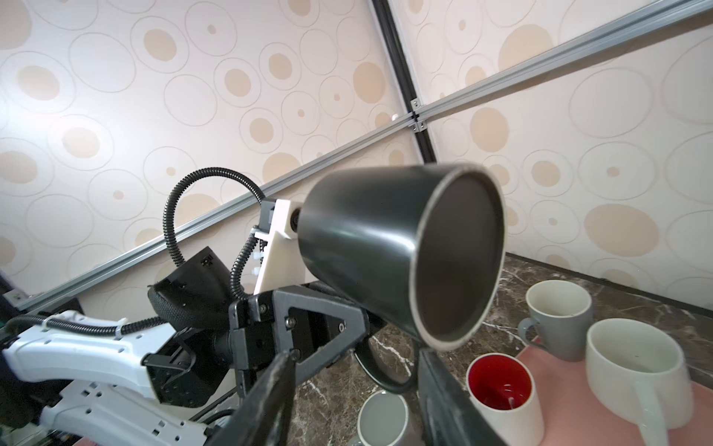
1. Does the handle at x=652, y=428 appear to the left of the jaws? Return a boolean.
false
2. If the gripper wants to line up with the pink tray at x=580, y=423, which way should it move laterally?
right
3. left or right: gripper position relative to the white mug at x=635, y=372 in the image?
left
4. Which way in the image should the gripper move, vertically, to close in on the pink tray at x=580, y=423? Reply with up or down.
down
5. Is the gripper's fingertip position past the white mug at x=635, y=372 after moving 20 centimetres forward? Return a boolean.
true
